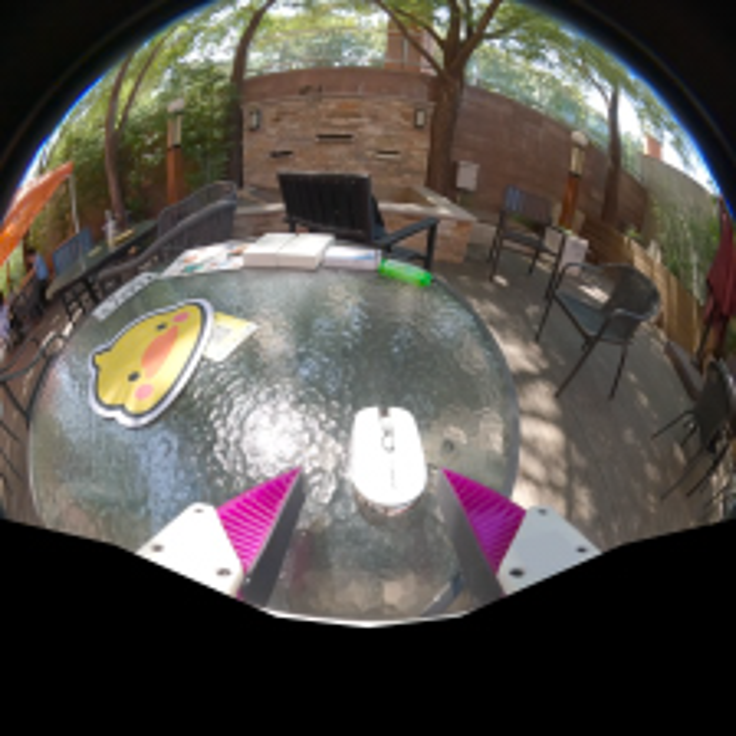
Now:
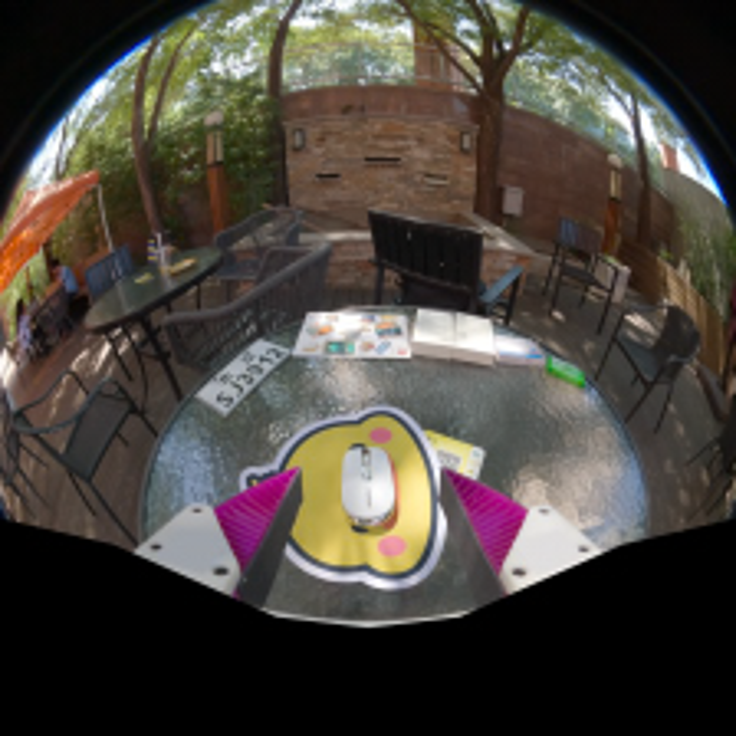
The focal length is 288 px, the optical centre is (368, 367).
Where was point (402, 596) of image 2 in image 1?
[136, 432]
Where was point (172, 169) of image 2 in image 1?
[136, 154]
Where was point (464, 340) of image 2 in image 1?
[292, 248]
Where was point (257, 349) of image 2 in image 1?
[139, 278]
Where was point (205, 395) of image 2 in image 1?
[96, 312]
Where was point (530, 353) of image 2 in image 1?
[363, 255]
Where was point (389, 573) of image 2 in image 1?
[133, 412]
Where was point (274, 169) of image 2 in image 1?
[229, 149]
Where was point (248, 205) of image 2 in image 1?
[202, 183]
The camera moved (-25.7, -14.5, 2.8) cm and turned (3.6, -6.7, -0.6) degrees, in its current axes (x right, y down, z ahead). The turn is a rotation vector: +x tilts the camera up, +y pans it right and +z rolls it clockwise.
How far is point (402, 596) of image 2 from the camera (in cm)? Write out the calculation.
Match in image 1: (136, 432)
Lens distortion: too large to triangulate
Depth by eye ≈ 21.4 cm
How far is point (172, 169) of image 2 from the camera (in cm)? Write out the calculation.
Match in image 1: (136, 154)
Lens distortion: too large to triangulate
Depth by eye ≈ 243.0 cm
